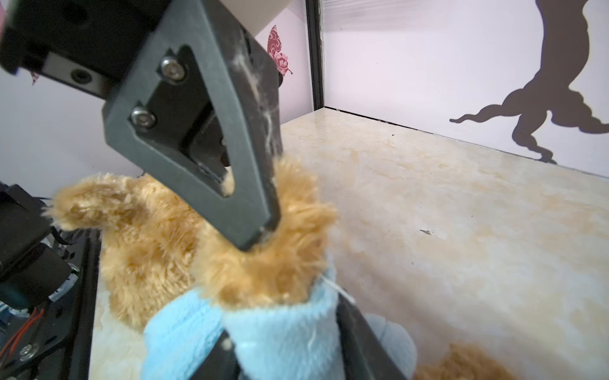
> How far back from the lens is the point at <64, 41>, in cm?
7.4
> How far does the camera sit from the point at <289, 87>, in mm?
765
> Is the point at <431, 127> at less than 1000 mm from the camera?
yes
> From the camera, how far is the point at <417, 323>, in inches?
8.6
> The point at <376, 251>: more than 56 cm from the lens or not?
no
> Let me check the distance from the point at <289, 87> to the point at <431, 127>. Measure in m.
0.468
